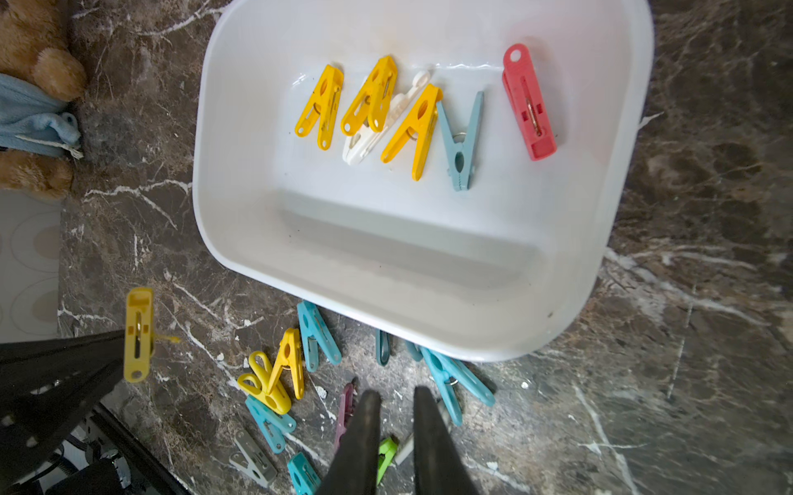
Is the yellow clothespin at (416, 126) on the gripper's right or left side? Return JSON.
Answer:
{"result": "right"}
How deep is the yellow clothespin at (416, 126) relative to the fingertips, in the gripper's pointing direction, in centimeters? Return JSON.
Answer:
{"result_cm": 13.2}
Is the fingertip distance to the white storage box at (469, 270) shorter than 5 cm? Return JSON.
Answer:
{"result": false}
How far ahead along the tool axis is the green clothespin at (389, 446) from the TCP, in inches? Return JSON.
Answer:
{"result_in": 2.4}
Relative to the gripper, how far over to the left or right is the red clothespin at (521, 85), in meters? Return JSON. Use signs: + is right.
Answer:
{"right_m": 0.065}
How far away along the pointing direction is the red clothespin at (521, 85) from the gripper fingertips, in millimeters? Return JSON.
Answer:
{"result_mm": 104}
